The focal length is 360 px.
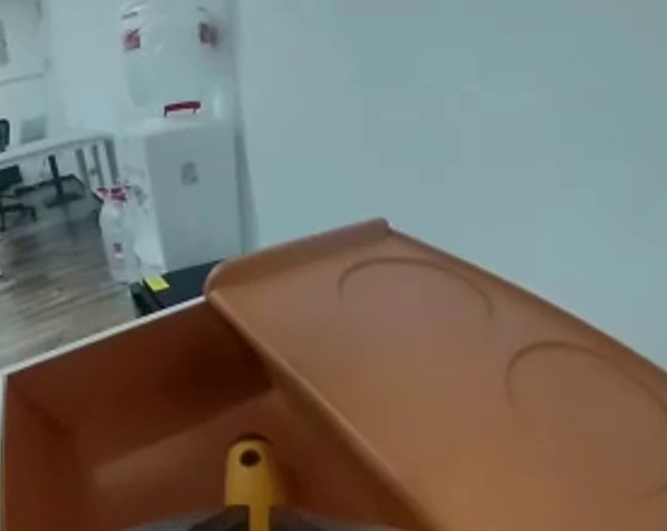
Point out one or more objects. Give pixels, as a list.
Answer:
- open orange plastic box [97, 428]
- thin yellow screwdriver [252, 486]

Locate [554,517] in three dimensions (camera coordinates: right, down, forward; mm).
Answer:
(81, 82, 103)

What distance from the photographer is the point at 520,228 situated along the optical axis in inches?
22.32

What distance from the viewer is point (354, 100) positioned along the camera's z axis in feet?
2.382

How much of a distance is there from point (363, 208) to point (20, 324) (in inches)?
71.18

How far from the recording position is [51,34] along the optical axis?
270.7cm

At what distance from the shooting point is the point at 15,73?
2.901 meters

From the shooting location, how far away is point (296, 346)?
6.55 inches

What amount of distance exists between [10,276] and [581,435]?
2762mm

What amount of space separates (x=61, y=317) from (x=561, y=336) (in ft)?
6.573

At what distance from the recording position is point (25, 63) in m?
2.942

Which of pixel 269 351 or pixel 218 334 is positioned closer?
pixel 269 351

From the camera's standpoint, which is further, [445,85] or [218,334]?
[445,85]

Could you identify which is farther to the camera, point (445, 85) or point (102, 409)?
point (445, 85)

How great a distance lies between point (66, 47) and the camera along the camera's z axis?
7.694ft

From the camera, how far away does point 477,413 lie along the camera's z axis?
14.0 cm

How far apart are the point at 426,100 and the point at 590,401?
0.586 metres

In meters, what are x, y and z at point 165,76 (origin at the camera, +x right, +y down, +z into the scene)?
(-0.429, -0.530, 0.888)
